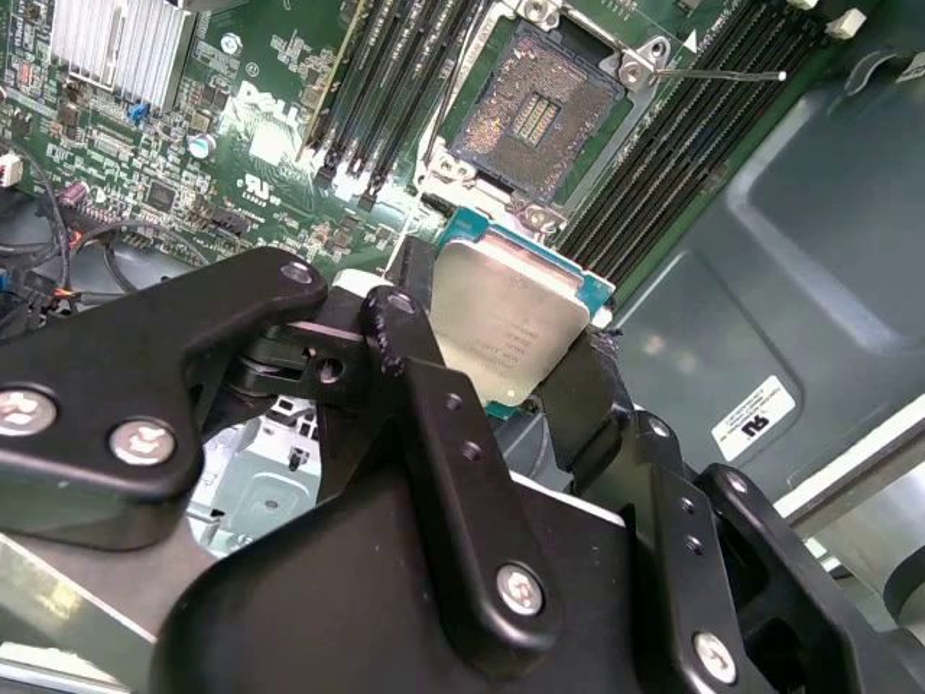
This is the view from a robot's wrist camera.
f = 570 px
<question>Viewed upside down, would the chip near (509, 326) look higher in the photo than the thin locking lever?</question>
<answer>Yes.</answer>
<question>Which half of the photo could be discarded by mistake without losing the thin locking lever, left or right?</question>
<answer>Left.</answer>
<question>Should a rope on the thin locking lever be pulled leftwards to centre it in the frame?</question>
<answer>Yes.</answer>
